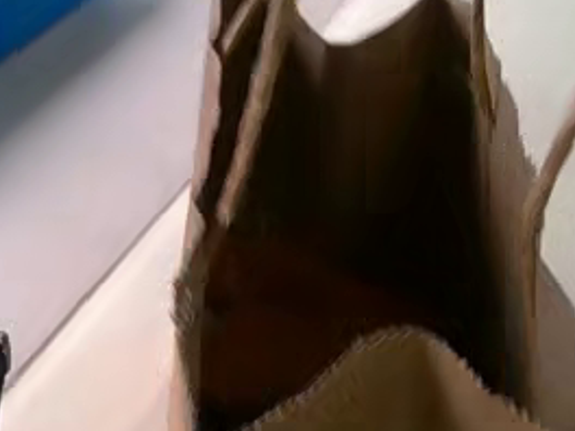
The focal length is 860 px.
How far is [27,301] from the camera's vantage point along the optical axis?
345mm

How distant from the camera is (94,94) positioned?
50.5 centimetres

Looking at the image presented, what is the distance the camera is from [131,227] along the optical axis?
391 mm

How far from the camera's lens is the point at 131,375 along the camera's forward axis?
1.009ft

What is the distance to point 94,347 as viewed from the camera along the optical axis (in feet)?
1.056

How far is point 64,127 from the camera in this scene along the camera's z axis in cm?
47.2

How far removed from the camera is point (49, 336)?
0.326m

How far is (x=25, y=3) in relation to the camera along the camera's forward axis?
1.798 feet

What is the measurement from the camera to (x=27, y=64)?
537 mm
